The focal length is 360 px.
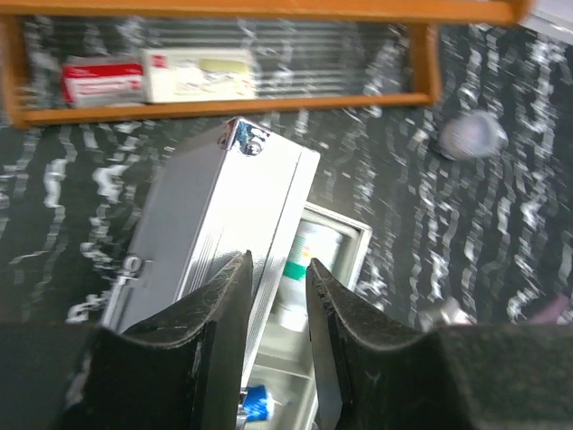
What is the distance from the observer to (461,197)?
1.707 ft

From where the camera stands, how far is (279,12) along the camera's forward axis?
0.907 feet

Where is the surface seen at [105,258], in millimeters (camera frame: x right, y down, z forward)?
(-197, 47, 382)

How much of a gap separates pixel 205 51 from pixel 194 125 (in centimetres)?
8.1

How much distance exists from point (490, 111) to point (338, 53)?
25.7 centimetres

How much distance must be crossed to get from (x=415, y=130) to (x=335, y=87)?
0.427ft

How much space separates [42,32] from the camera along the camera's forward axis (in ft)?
1.196

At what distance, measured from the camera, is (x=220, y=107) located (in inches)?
15.29

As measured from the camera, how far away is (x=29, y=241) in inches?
14.22

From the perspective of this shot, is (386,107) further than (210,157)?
Yes

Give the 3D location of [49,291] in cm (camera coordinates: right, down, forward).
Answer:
(-25.0, 8.1, 36.7)

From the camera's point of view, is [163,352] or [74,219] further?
[74,219]

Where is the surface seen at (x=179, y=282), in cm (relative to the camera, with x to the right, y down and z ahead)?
(-4.8, 3.1, 16.0)

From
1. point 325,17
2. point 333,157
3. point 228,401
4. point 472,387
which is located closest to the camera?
point 472,387

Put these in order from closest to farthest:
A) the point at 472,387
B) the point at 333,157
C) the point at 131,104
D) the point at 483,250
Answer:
the point at 472,387 < the point at 131,104 < the point at 333,157 < the point at 483,250

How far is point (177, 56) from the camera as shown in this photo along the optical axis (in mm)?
367

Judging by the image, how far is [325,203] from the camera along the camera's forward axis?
0.458 m

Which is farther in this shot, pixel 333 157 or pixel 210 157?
pixel 333 157

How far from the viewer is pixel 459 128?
1.536ft

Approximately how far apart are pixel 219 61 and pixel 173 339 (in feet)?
1.223

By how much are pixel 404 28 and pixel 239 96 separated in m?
0.268

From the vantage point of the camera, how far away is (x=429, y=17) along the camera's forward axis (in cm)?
31.7

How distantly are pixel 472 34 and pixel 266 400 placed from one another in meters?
0.566
